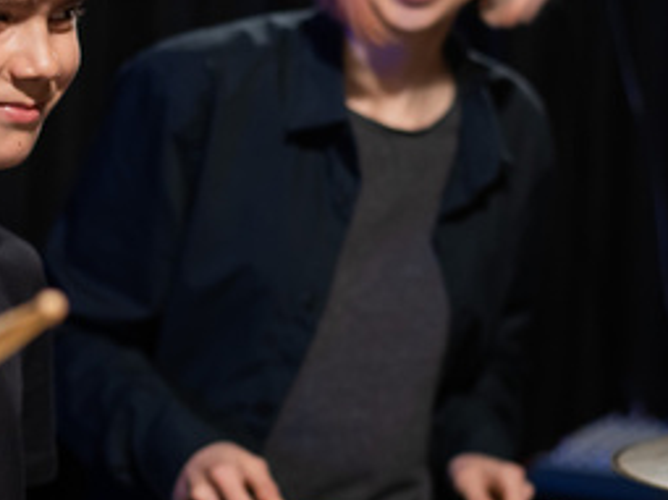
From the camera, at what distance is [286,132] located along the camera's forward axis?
209cm

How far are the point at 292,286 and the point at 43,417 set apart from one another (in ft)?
1.54

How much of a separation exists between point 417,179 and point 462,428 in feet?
0.97

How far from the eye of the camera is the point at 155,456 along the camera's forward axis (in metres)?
1.87

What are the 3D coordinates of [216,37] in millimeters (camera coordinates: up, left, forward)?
(241, 134, 2099)

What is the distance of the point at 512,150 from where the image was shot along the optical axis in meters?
2.27

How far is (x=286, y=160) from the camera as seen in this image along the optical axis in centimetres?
209

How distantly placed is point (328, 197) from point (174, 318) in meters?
0.22

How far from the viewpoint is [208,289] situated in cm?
206

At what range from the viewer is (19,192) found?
2.25 metres

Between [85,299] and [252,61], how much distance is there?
33cm

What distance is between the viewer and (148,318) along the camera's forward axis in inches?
80.8

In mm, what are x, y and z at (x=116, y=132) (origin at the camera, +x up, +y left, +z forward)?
(131, 243, 2051)

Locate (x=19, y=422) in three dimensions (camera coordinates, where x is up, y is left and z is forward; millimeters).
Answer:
(-146, 265, 1543)

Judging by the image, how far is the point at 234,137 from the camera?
208 cm

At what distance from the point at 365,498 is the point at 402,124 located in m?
0.44

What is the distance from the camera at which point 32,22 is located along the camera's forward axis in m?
1.40

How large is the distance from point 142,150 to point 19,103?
63cm
